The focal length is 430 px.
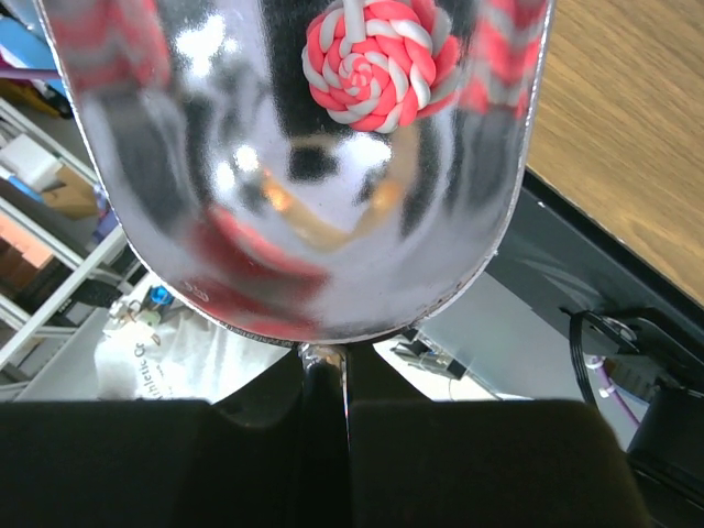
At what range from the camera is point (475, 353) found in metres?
0.643

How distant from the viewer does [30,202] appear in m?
1.782

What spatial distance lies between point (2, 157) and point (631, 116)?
2142 mm

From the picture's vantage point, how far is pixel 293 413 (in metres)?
0.068

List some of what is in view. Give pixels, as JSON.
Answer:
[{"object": "metal scoop", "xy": [308, 220]}]

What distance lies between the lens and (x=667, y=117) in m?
0.157

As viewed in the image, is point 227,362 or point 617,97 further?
point 227,362

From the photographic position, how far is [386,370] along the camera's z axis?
0.094m

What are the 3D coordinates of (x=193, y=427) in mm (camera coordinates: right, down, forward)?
(-13, 13, 33)

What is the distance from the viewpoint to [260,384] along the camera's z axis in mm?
87

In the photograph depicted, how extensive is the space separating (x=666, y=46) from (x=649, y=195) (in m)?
0.074

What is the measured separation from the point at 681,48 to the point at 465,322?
0.432 m

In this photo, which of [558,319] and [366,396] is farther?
[558,319]

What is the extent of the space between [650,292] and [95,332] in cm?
224.9

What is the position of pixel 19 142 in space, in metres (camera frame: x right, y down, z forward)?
(-1.328, -0.490, 1.688)

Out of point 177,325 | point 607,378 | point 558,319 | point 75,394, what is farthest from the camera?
point 75,394

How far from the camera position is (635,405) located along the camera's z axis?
1.323ft

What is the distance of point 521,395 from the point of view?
68.2 cm
